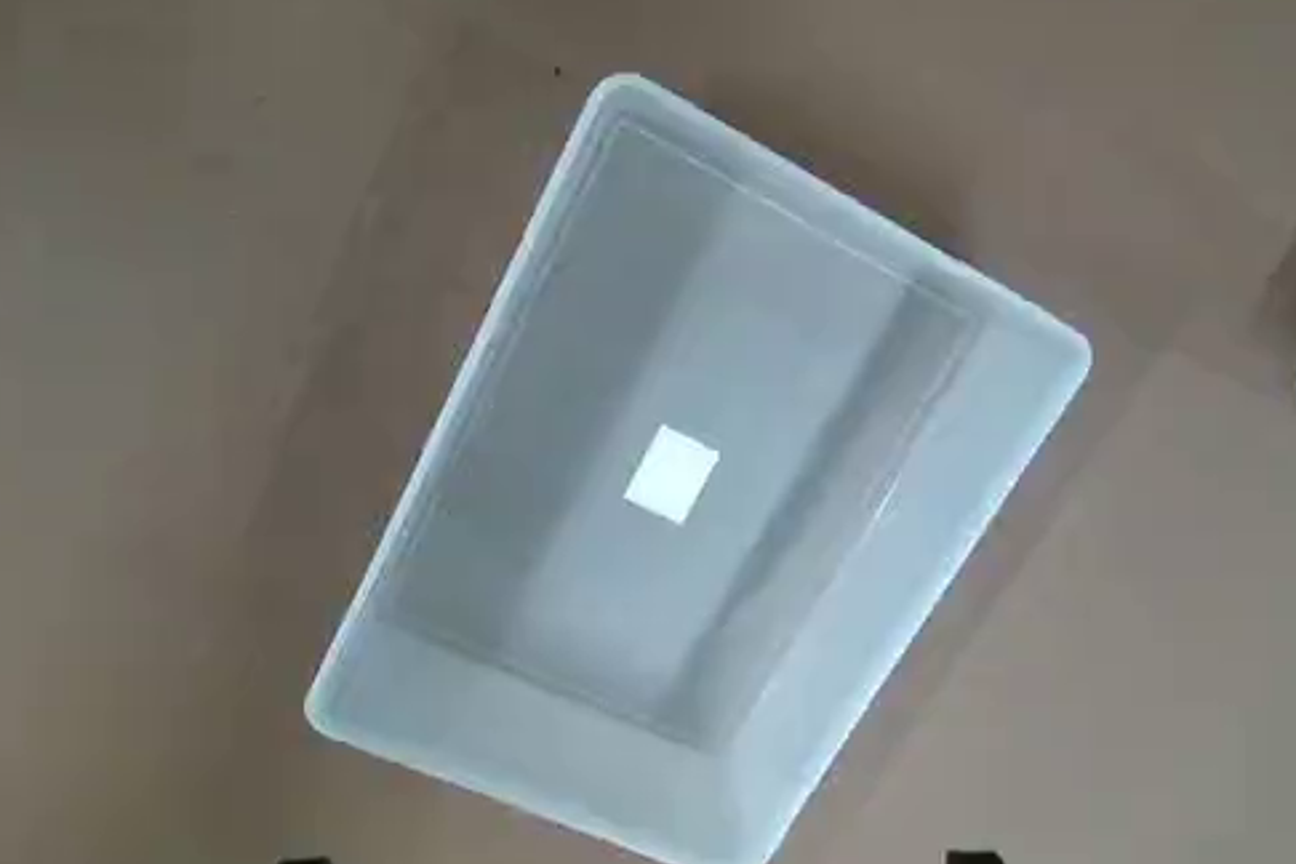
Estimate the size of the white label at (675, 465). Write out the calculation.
Real size ≈ 4.4 cm
Edges: (653, 510), (688, 439)
Size in pixels = sqrt((688 - 653)^2 + (510 - 439)^2) = 79 px
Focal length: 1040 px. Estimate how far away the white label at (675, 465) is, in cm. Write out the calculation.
Depth = focal length * real size / size in pixels = 1040 * 4.4 / 79 = 57.9 cm
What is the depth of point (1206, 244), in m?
0.54
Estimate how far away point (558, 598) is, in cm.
57.5
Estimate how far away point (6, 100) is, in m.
0.46
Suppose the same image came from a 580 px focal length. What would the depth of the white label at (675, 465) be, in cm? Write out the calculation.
Depth = focal length * real size / size in pixels = 580 * 4.4 / 79 = 32.3 cm
